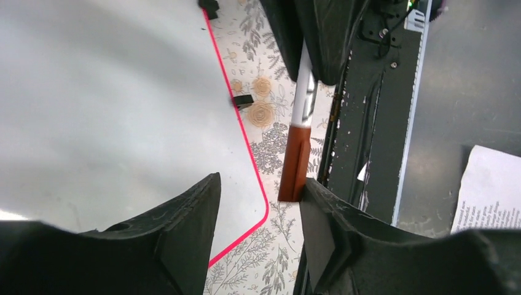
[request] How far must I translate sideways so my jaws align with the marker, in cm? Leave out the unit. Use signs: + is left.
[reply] -2.0
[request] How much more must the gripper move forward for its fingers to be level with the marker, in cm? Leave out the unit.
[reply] 0.5
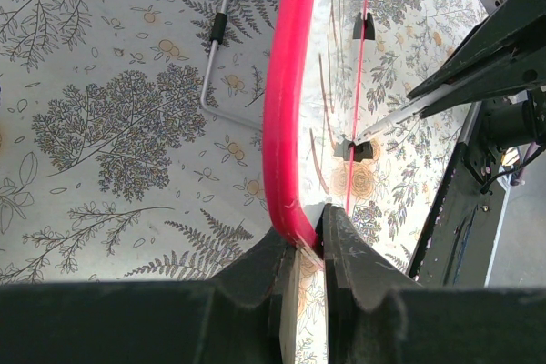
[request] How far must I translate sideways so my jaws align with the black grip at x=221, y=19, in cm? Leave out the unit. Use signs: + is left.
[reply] 8.4
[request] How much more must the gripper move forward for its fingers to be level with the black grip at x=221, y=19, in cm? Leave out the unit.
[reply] 23.1
